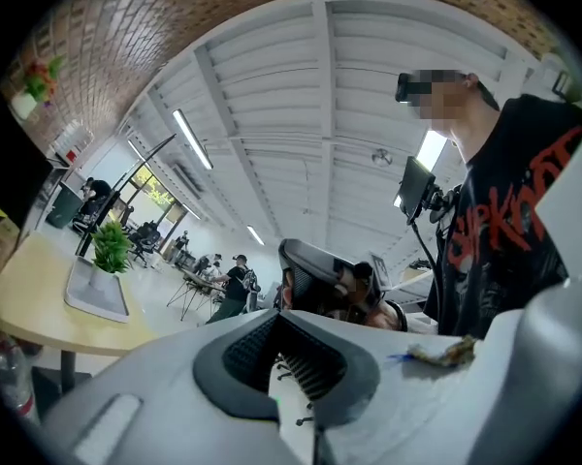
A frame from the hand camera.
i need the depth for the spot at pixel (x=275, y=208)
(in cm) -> 373
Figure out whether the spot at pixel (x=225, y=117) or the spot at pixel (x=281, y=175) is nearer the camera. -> spot at pixel (x=225, y=117)
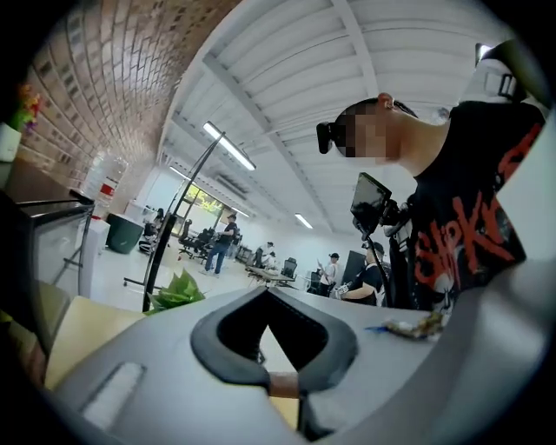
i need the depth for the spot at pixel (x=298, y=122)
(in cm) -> 159
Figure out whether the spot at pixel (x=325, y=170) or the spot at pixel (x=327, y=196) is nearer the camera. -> spot at pixel (x=325, y=170)
